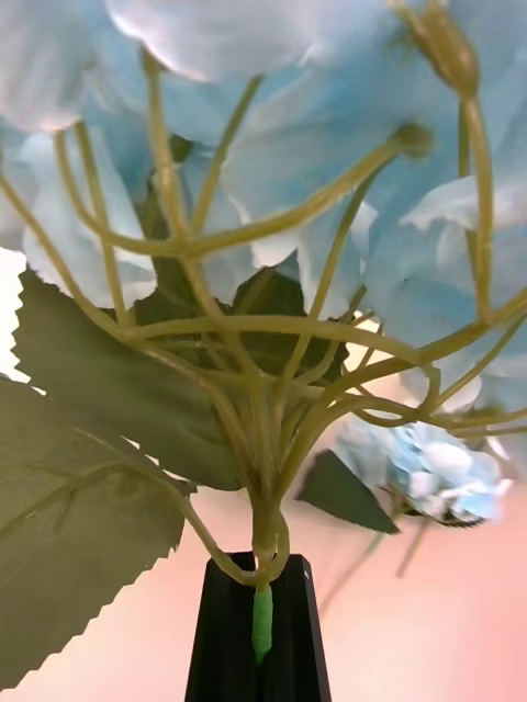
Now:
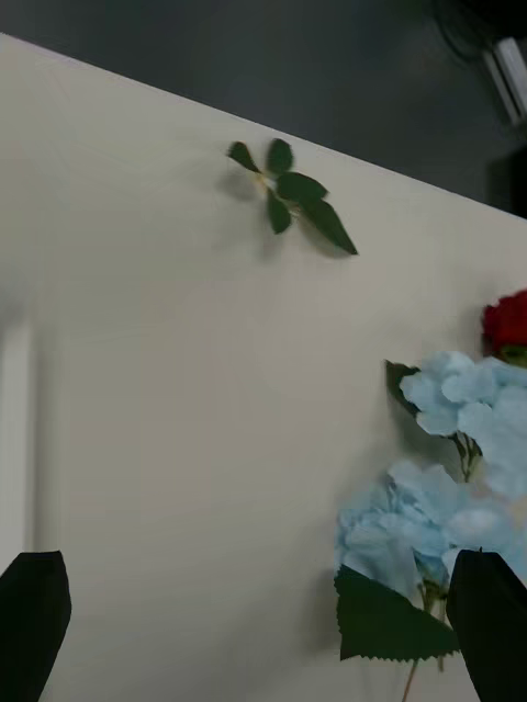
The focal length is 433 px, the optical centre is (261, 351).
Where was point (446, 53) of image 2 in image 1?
out of view
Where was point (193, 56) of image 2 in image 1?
out of view
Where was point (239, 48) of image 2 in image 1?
out of view
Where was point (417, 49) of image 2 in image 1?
out of view
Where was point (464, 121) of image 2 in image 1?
out of view
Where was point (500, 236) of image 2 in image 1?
out of view
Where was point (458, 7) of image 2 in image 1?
out of view
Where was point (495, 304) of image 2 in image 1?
out of view
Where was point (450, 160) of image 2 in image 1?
out of view
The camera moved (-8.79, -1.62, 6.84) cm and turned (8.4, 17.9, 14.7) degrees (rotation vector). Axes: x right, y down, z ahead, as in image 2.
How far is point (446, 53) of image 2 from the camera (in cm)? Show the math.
Same point in image 1: out of view, so can't triangulate
Estimated depth ≈ 205.5 cm
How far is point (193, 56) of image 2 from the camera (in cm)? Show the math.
Same point in image 1: out of view, so can't triangulate
Estimated depth ≈ 133.6 cm
